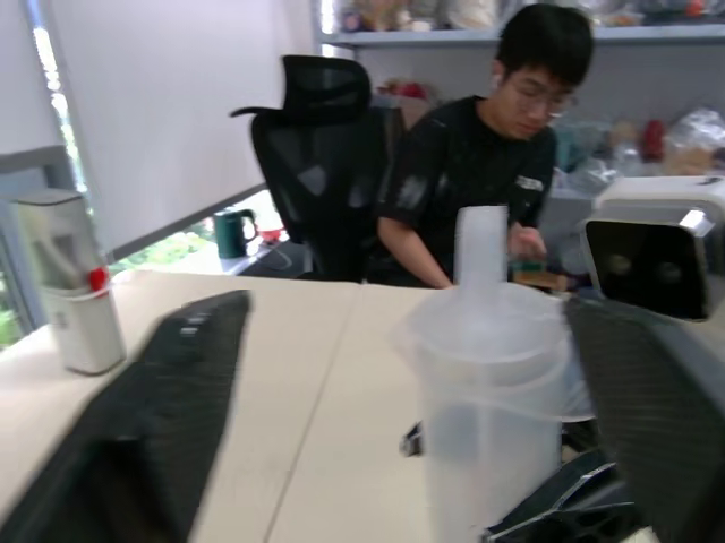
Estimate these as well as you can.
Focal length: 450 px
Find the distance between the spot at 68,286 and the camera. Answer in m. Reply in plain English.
The spot at 68,286 sits 0.425m from the camera.

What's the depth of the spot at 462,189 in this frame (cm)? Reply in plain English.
Measured from the camera, the spot at 462,189 is 97.0cm away.

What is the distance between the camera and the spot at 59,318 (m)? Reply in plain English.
The camera is separated from the spot at 59,318 by 0.435m.

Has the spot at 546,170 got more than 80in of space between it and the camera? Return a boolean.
False

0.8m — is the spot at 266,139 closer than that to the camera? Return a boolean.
False

